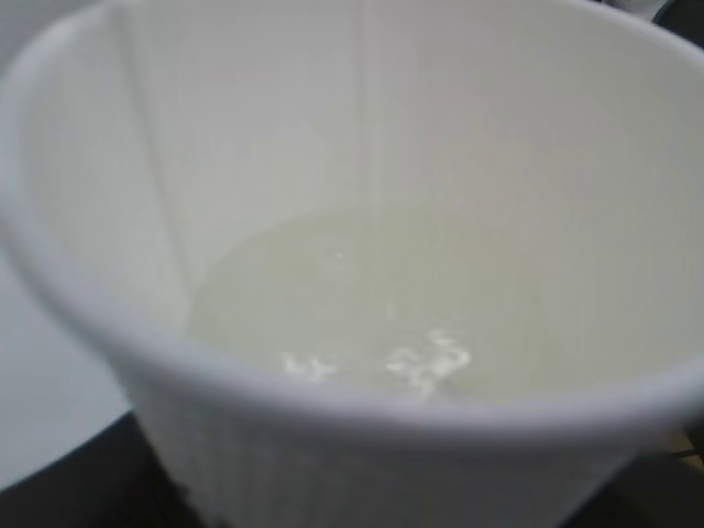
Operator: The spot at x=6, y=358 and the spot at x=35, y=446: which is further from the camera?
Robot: The spot at x=6, y=358.
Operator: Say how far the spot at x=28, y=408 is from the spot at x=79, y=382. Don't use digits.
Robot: Twenty-five millimetres.
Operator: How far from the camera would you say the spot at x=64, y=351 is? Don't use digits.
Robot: Three hundred two millimetres.
